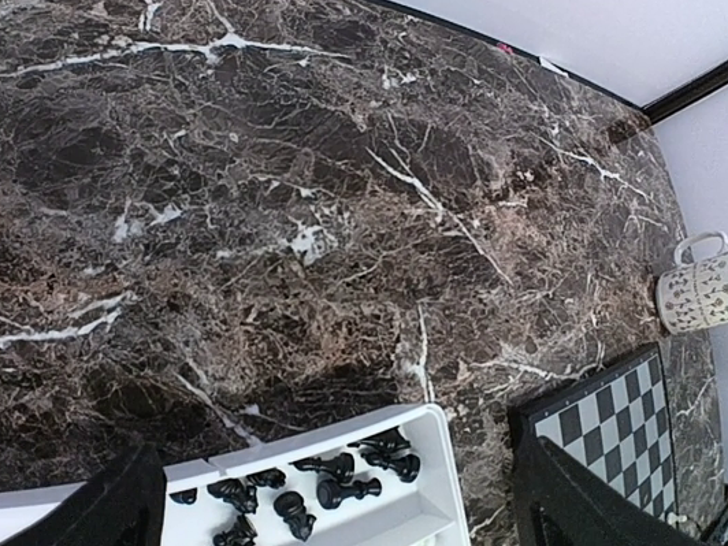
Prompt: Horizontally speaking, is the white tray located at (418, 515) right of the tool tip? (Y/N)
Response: Y

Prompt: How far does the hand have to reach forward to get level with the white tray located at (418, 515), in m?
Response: Something like 0.102 meters.

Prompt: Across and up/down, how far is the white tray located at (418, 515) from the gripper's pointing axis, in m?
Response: It's 0.056 meters right and 0.196 meters down.

